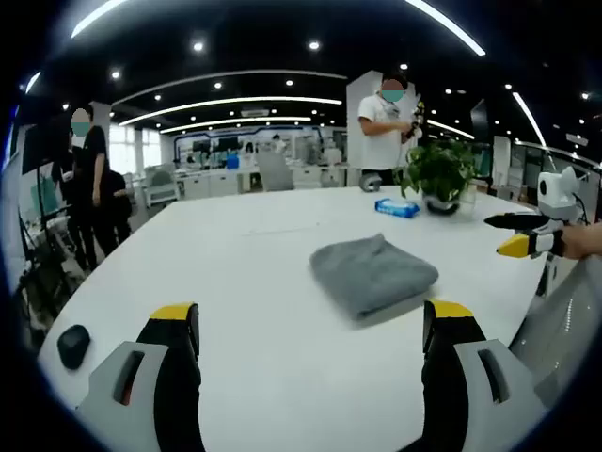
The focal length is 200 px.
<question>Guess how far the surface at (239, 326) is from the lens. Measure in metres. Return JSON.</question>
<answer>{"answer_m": 0.235}</answer>
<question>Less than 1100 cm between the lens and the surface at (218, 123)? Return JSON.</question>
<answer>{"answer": true}</answer>
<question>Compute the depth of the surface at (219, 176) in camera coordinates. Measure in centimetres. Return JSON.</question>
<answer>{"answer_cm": 246.2}</answer>
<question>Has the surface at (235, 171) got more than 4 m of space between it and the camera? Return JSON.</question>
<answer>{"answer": false}</answer>
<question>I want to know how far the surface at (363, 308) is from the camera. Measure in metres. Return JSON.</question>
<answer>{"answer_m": 0.250}</answer>
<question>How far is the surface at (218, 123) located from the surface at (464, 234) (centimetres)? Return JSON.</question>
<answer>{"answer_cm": 640.0}</answer>
